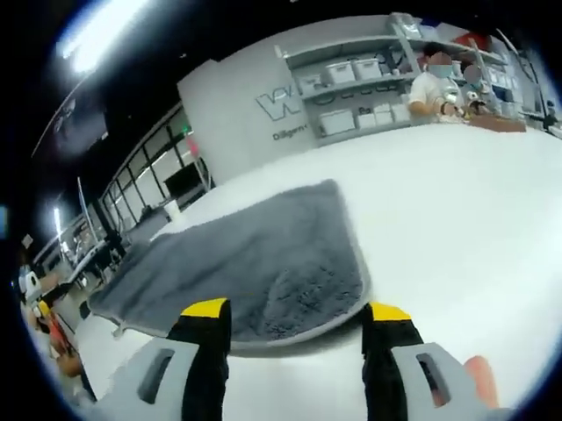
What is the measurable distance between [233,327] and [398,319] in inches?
5.17

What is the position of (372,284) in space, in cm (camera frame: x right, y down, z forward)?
(6.8, 5.5, 13.8)

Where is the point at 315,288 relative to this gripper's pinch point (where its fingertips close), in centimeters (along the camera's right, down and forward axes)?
(0.9, 0.4, 2.0)

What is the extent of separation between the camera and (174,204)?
74.5 cm

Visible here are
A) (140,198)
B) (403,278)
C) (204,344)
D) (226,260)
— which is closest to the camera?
(204,344)

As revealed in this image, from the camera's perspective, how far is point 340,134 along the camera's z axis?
200.1cm

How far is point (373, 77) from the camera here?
57.69 inches

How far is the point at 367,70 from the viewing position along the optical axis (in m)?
1.43

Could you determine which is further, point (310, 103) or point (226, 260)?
point (310, 103)

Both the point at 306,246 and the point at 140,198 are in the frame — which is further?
the point at 140,198

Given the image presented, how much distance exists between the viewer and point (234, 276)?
0.683ft

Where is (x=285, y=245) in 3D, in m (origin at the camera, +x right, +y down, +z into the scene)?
(-0.006, 0.033, 0.229)

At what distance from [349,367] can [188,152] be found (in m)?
3.96

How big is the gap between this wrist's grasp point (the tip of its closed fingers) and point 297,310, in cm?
2.0

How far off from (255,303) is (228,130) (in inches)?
110.46

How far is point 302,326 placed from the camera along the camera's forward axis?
11.9 centimetres

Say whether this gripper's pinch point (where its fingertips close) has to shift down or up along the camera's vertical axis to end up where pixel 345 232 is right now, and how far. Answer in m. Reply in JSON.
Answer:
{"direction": "up", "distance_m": 0.039}

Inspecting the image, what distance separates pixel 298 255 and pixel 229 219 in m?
0.24

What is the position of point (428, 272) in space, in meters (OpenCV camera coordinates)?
(0.115, 0.045, 0.119)

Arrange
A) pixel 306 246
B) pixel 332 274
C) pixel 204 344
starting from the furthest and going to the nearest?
pixel 306 246 > pixel 332 274 > pixel 204 344

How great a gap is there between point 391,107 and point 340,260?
250.8 centimetres

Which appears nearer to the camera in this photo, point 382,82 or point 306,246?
point 306,246

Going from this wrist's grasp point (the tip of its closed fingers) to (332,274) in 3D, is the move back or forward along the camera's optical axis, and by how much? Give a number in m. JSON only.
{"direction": "forward", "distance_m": 0.030}

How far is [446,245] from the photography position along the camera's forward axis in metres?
0.13

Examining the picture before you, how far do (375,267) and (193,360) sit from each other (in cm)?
15.6

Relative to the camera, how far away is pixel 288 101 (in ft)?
7.42

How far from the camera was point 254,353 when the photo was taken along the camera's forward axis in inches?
4.56
